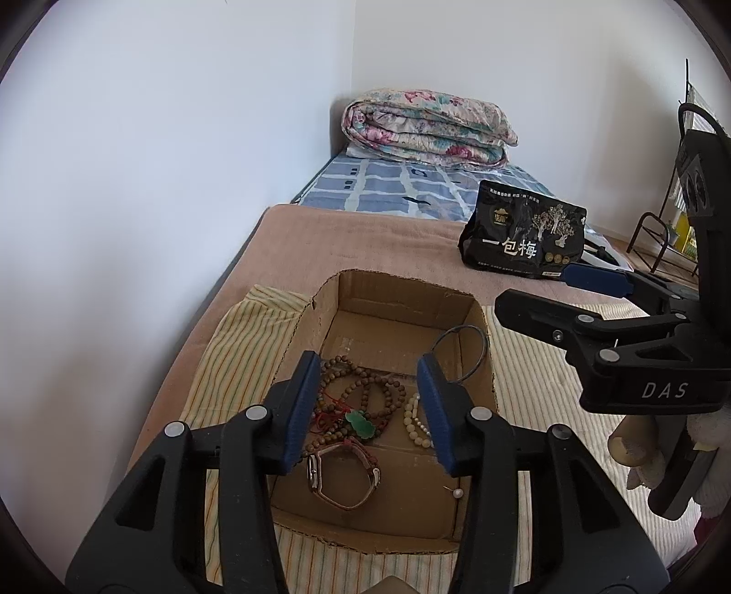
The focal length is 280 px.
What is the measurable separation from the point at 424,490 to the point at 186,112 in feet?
1.547

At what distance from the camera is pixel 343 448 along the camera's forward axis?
0.201 meters

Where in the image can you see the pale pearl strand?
[416, 423]

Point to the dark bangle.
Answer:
[459,352]

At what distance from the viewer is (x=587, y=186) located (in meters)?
1.421

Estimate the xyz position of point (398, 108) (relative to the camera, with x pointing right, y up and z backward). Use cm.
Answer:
(12.3, 69.6, -92.8)

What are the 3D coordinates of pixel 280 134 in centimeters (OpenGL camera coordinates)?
(-19.3, 34.6, -54.7)

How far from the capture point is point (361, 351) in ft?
0.982

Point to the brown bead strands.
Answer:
(361,389)

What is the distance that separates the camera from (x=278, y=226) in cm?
50.8

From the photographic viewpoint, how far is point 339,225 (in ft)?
1.763

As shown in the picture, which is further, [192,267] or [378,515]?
[192,267]

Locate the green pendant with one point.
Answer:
(361, 423)

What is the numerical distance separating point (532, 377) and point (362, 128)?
3.426ft

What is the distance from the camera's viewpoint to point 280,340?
0.309m

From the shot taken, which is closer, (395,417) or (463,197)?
(395,417)

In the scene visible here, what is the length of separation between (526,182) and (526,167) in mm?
473

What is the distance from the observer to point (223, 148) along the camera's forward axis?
1.137 feet

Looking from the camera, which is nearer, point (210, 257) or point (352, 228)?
point (210, 257)

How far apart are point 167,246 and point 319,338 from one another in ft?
0.698

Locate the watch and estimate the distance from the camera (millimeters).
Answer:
[343,475], 195 millimeters

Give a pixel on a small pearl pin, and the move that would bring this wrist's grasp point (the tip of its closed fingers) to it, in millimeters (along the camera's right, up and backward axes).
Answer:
(457, 492), offset (76, -135, -48)

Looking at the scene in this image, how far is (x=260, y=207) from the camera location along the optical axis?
0.524 metres
